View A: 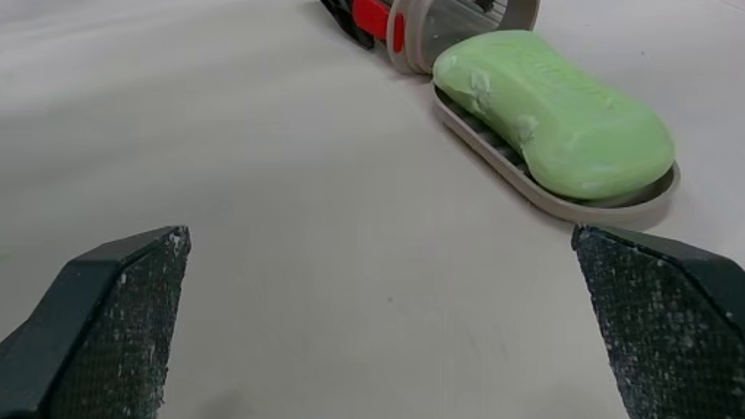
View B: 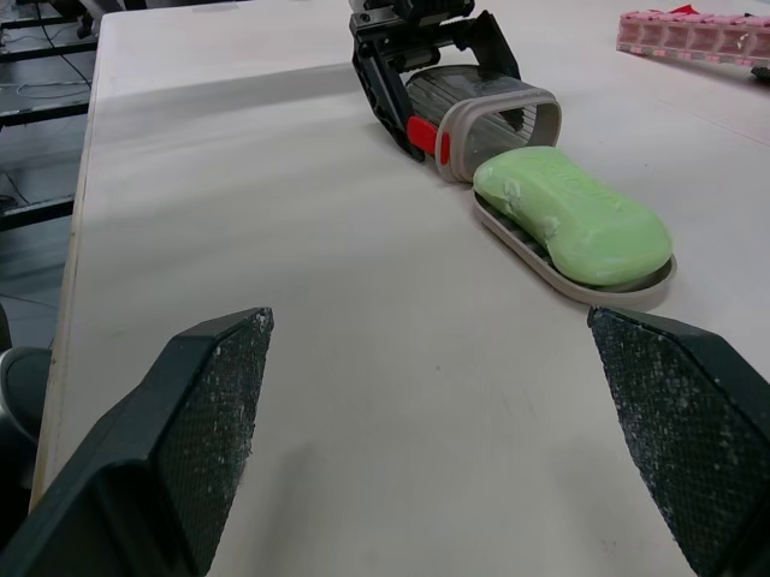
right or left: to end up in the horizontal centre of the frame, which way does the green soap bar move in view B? left
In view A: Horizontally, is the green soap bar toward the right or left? right
